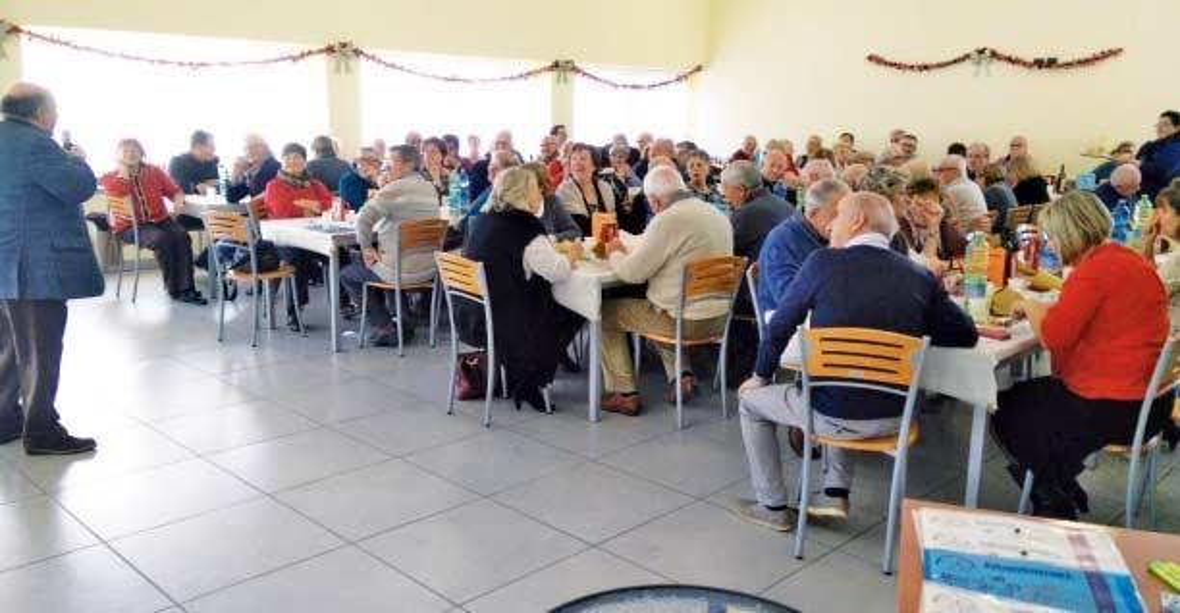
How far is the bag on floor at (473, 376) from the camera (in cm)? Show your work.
Edge pixels: (472, 352), (472, 400)
True size ≈ 22.8 cm
Size in the image = 400 - 352 = 48 px
Focal length ≈ 930 px
Distance from the camera = focal length * true size / size in the image = 930 * 22.8 / 48 = 441.8 cm
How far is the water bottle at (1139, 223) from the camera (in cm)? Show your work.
Edge pixels: (1147, 197), (1135, 248)
True size ≈ 28.1 cm
Size in the image = sqrt((1147 - 1135)^2 + (248 - 197)^2) = 52 px
Distance from the camera = focal length * true size / size in the image = 930 * 28.1 / 52 = 502.6 cm
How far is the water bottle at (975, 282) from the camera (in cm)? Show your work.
Edge pixels: (977, 231), (975, 321)
True size ≈ 32.2 cm
Size in the image = sqrt((977 - 975)^2 + (321 - 231)^2) = 90 px
Distance from the camera = focal length * true size / size in the image = 930 * 32.2 / 90 = 332.7 cm
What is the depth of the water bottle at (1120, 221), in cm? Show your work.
Edge pixels: (1122, 200), (1122, 243)
True size ≈ 23.9 cm
Size in the image = 243 - 200 = 43 px
Distance from the camera = focal length * true size / size in the image = 930 * 23.9 / 43 = 516.9 cm
